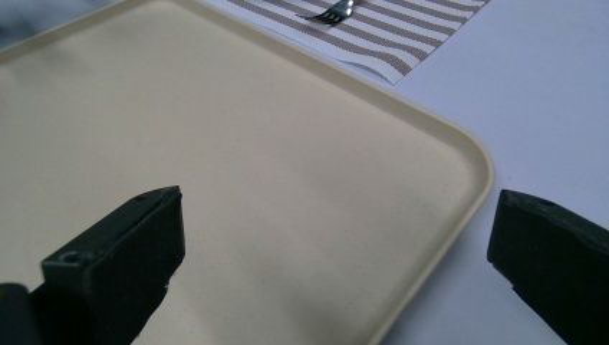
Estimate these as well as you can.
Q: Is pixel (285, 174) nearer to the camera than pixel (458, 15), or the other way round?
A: Pixel (285, 174).
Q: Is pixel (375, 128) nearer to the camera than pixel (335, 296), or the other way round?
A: Pixel (335, 296).
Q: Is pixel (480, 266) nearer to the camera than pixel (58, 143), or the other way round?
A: Pixel (480, 266).
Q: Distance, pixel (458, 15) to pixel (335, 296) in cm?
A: About 27.1 centimetres.
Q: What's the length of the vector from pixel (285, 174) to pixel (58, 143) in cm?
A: About 16.6 centimetres.
